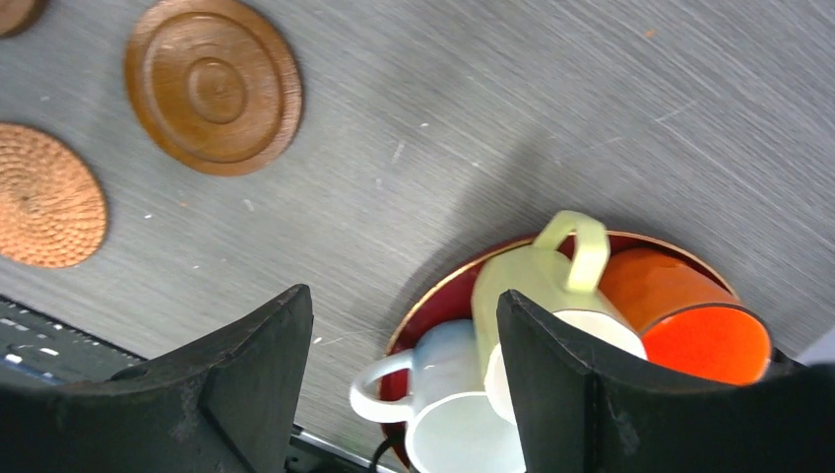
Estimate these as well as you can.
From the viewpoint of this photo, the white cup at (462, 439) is 28.0 centimeters away.
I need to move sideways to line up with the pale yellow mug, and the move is 8.2 centimeters to the right.
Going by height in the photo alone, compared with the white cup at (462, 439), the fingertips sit higher.
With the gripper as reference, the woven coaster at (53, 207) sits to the left.
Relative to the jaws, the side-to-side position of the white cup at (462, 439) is 3.6 centimeters to the right.
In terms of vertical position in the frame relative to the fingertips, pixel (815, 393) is further down.
